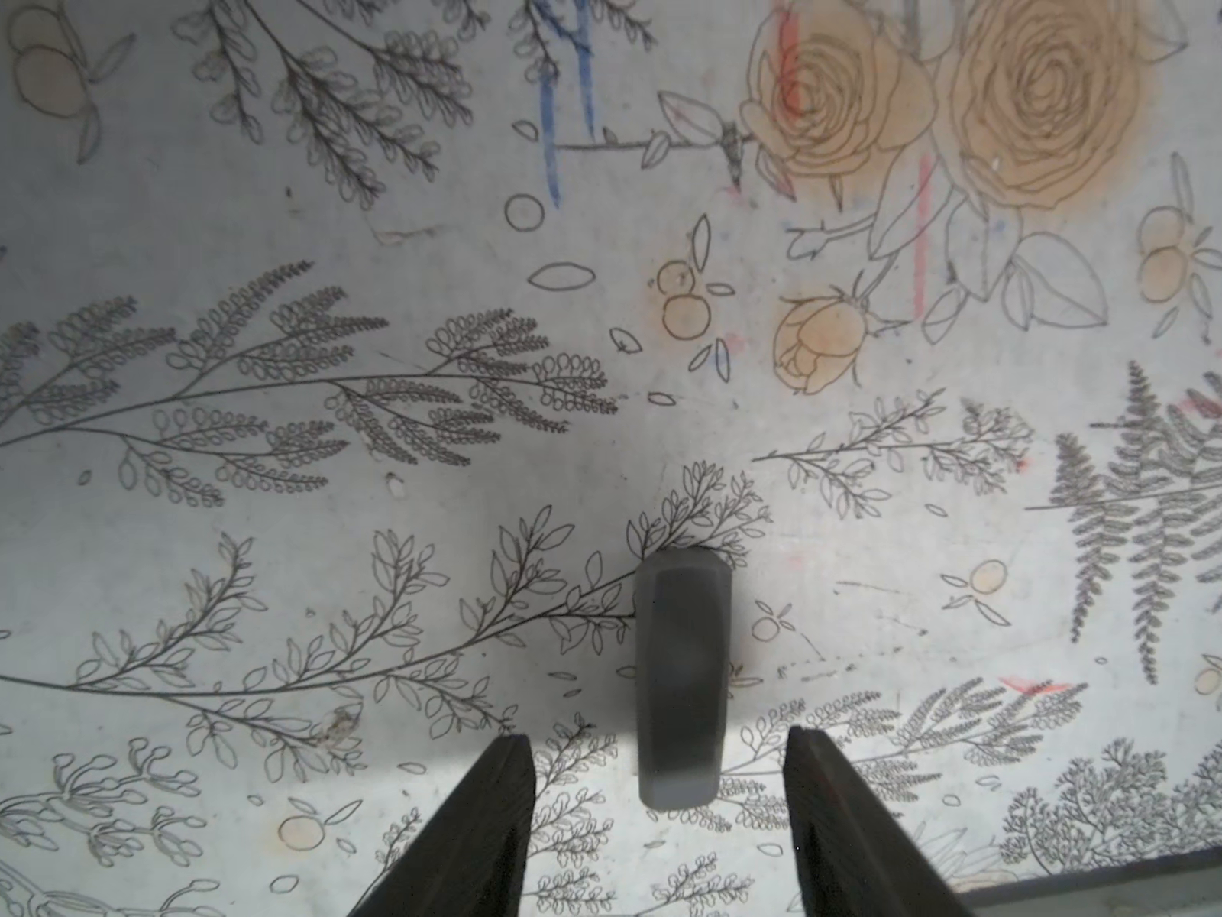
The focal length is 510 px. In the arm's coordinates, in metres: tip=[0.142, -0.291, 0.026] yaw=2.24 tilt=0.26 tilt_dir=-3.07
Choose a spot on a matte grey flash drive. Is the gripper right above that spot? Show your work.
Matte grey flash drive: pixel (685, 578)
Spot straight below the gripper: (637, 705)
Gap right in the picture ≈ 0.009 m
Gap up in the picture ≈ 0.026 m
Picture right, in the arm's axes = (cos(yaw), sin(yaw)) = (cos(2.24), sin(2.24)) = (-0.620, 0.784)
Picture up, in the arm's axes = (-sin(yaw), cos(yaw)) = (-0.784, -0.620)
Move = gap right * picture right + gap up * picture up = 0.009 * (-0.620, 0.784) + 0.026 * (-0.784, -0.620) = (-0.026, -0.009) m
Target = tip + move = (0.142, -0.291) + (-0.026, -0.009) = (0.116, -0.300) m
Distance to move = sqrt((-0.026)^2 + (-0.009)^2) = 0.028 m
Lined up (within 0.02 m)? 0.028 >= 0.02, so no
